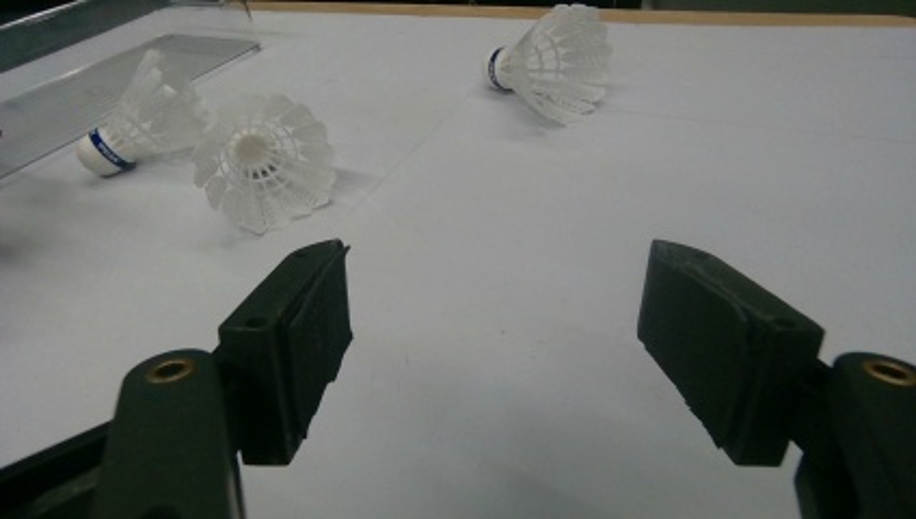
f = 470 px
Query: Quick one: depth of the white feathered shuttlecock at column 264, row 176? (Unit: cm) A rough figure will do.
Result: It's roughly 22 centimetres from the lens.
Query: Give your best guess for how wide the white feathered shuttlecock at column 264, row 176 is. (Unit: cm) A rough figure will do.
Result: Maybe 6 centimetres.
